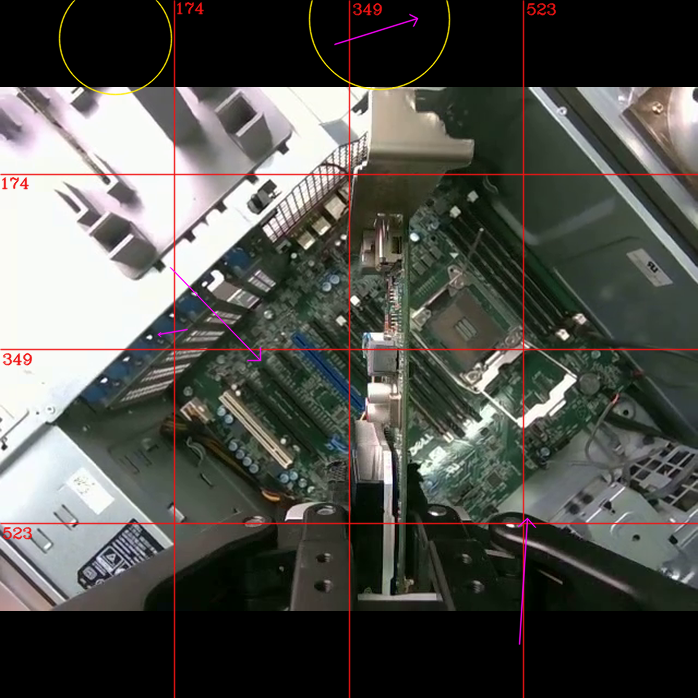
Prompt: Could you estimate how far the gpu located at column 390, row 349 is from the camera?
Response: The camera is 13.9 cm from the gpu located at column 390, row 349.

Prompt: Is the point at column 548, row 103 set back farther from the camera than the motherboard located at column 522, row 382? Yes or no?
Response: no

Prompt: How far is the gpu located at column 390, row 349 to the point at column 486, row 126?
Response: roughly 24.8 cm

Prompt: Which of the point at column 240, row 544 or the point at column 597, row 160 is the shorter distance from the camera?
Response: The point at column 240, row 544 is closer.

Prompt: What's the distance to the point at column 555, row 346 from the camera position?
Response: It's roughly 38.9 cm from the lens.

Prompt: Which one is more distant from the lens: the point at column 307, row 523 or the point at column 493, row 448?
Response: That would be the point at column 493, row 448.

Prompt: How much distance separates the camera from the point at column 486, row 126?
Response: That's 30.6 cm.

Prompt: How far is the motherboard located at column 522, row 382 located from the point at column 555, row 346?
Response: ~4.4 cm

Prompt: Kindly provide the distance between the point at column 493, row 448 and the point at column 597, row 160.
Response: Roughly 24.9 cm.

